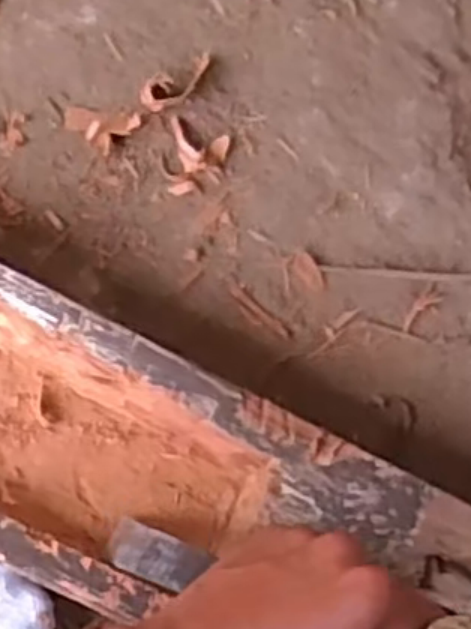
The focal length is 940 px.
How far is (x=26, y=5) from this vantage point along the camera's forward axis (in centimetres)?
53.7

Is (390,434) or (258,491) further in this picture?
(390,434)

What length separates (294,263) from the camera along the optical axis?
55.8cm

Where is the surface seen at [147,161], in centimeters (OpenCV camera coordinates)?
(-5.1, -8.6, 54.6)

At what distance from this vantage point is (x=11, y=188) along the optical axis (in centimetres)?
52.6

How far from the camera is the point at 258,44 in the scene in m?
0.573

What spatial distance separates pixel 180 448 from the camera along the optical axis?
0.502 metres

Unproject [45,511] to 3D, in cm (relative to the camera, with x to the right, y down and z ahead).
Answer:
(-10.0, 10.4, 47.9)

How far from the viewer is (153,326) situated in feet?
1.795

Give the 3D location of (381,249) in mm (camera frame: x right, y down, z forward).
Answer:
(85, -36, 576)

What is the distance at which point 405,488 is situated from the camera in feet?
1.667

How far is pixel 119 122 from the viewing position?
1.769 feet

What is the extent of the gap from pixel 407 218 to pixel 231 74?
0.134 metres

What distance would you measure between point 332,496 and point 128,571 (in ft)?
0.378

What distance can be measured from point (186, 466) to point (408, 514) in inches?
4.78

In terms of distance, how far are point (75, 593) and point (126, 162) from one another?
0.243 metres

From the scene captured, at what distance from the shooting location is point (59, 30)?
0.539m

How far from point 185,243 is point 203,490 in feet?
0.462

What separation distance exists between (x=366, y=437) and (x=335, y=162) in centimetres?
16.2

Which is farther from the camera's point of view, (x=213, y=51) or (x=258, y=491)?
(x=213, y=51)
